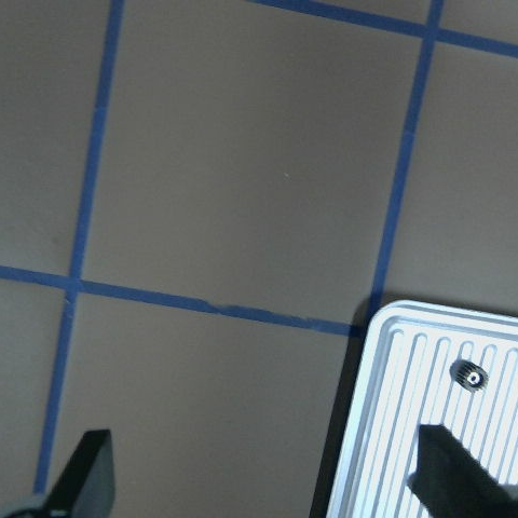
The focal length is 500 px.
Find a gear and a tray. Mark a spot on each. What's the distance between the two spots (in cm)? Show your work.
Gear: at (469, 373), depth ≈ 41.0 cm
Tray: at (406, 410), depth ≈ 41.7 cm
Gap across the image ≈ 5.9 cm
Depth gap = 41.7 - 41.0 = 0.7 cm
Total distance = √(gap across the image² + depth gap²) = √(5.9² + 0.7²) = 5.9 cm
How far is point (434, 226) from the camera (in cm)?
40.1
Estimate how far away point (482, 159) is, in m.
0.397
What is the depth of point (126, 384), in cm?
40.6
